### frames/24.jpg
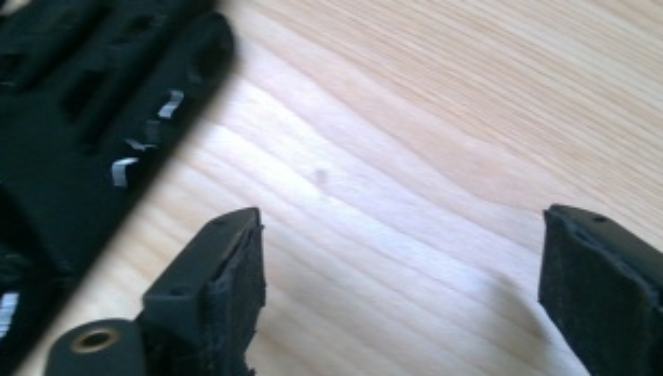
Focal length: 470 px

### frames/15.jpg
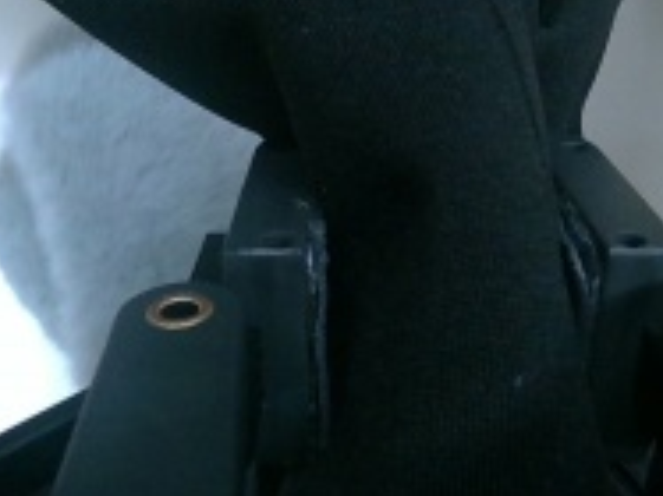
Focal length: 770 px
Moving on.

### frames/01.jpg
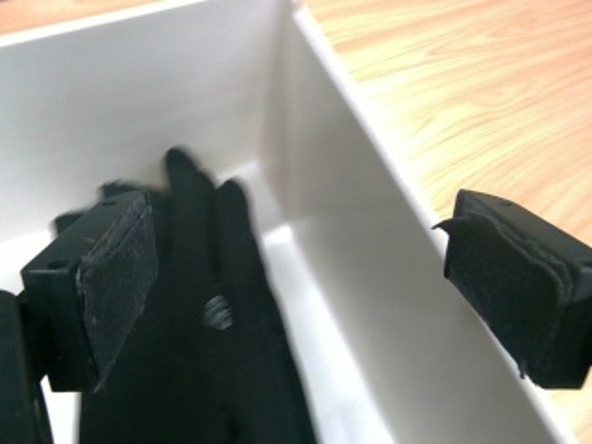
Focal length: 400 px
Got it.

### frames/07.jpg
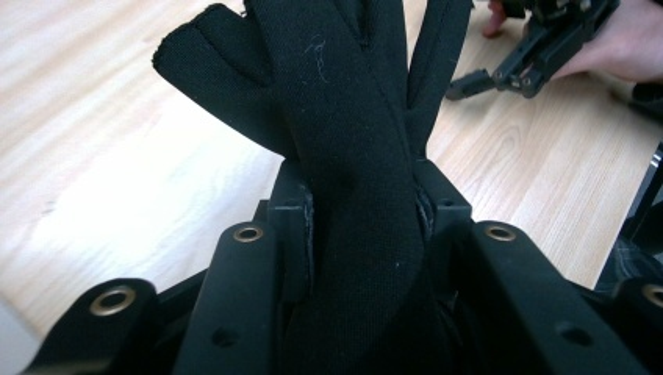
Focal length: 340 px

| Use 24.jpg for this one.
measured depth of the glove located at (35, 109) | 0.130 metres |
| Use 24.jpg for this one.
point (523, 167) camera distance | 0.128 metres |
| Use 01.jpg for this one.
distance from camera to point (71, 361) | 0.069 metres |
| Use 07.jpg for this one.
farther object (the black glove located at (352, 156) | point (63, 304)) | point (63, 304) |
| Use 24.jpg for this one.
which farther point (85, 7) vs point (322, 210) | point (85, 7) |
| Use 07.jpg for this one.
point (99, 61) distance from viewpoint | 0.279 metres |
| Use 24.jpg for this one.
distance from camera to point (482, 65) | 0.147 metres |
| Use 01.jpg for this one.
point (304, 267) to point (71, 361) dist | 0.210 metres |
